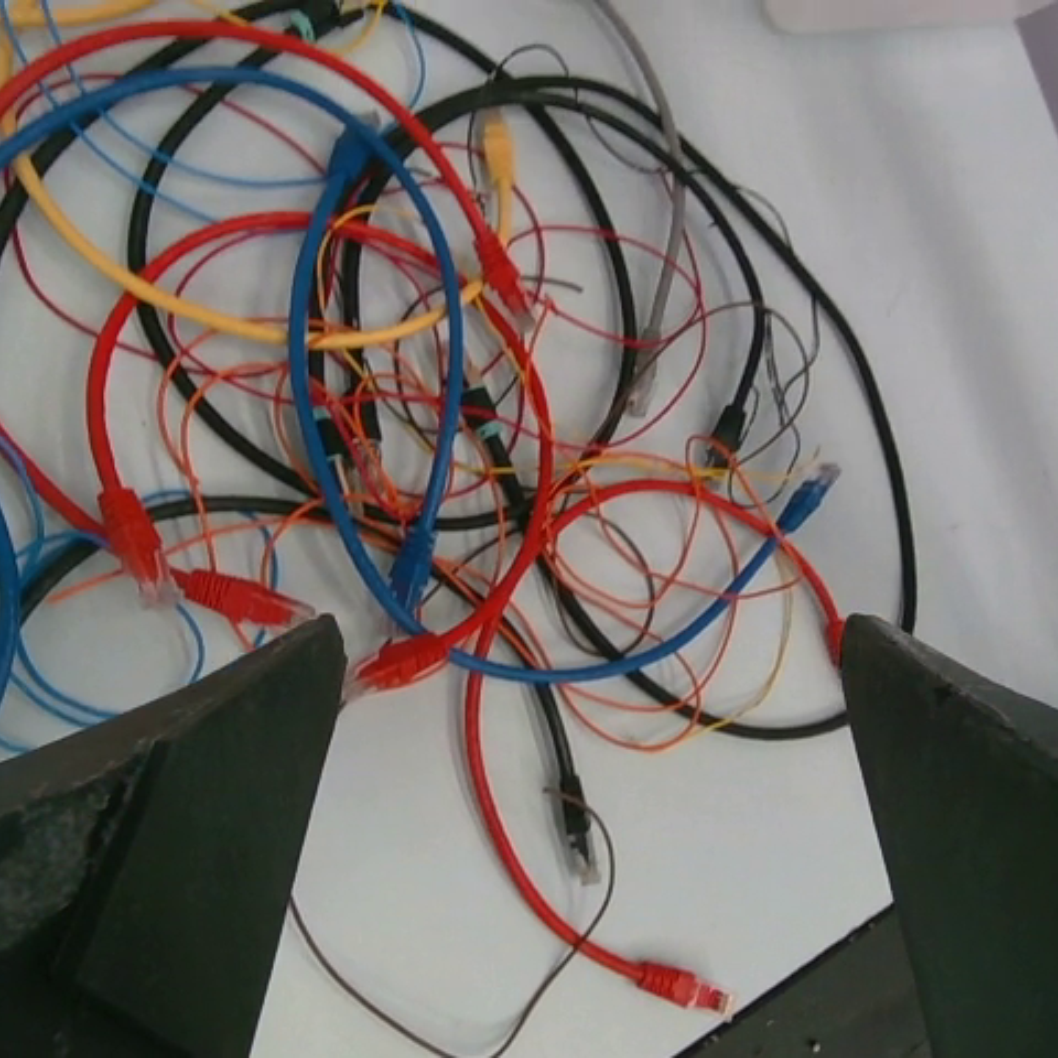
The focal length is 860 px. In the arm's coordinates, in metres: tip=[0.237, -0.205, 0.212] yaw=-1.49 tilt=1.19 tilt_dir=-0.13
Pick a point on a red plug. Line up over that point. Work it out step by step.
Red plug: pixel (133, 538)
Going straight down, the gripper lands at: (344, 707)
Error right in the picture ≈ -0.077 m
Error up in the picture ≈ 0.049 m
Picture right, in the arm's axes = (cos(yaw), sin(yaw)) = (cos(-1.49), sin(-1.49)) = (0.081, -0.997)
Picture up, in the arm's axes = (-sin(yaw), cos(yaw)) = (0.997, 0.081)
Move = error right × picture right + error up × picture up = -0.077 × (0.081, -0.997) + 0.049 × (0.997, 0.081) = (0.043, 0.081) m
New position = tip + move = (0.237, -0.205) + (0.043, 0.081) = (0.280, -0.124) m
Length of the move = √(0.043² + 0.081²) = 0.092 m
Already lined up (within 0.02 m)? 0.092 ≥ 0.02, so no
